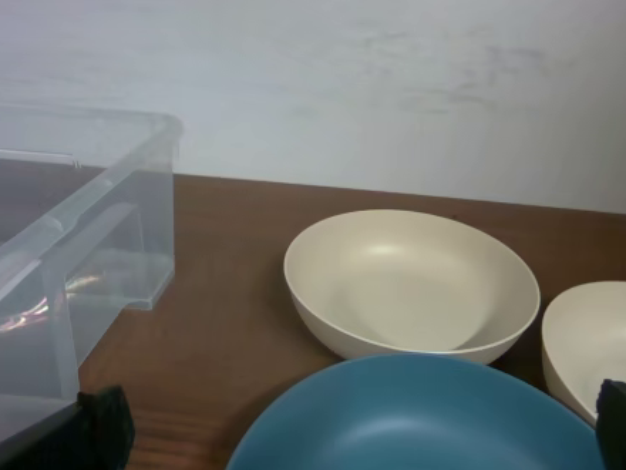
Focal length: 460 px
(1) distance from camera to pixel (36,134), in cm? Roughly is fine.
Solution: 40 centimetres
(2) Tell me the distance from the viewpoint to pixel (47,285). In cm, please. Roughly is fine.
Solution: 25 centimetres
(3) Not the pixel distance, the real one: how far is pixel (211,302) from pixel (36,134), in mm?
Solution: 201 millimetres
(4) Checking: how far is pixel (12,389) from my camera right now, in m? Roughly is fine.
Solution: 0.26 metres
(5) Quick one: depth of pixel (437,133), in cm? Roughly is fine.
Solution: 58 centimetres
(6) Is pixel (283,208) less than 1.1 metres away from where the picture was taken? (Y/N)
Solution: Y
